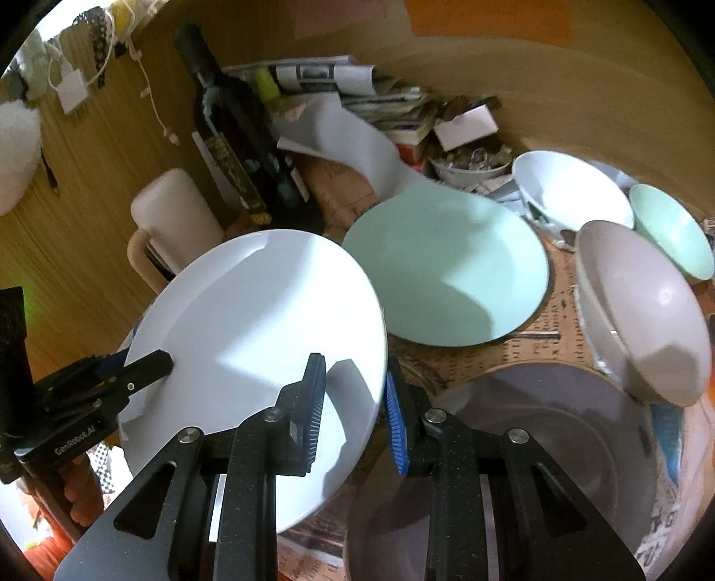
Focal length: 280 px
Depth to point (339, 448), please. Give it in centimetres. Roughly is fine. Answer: About 10 centimeters
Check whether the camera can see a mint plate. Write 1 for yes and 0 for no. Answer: 1
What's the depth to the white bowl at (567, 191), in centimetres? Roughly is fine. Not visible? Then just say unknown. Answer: About 23 centimeters
